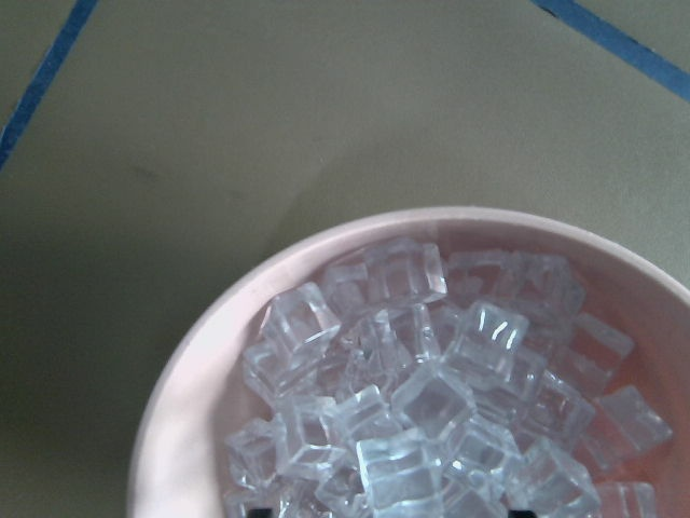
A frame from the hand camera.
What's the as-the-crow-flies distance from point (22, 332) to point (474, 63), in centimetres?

Best guess: 26.8 cm.

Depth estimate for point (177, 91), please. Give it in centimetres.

Roughly 24.7 cm from the viewpoint.

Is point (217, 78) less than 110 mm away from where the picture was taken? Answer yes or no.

No.

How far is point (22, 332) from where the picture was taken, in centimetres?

About 26.4 cm.

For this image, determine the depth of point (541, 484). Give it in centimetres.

Approximately 18.1 cm.

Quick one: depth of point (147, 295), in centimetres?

Close to 25.6 cm.

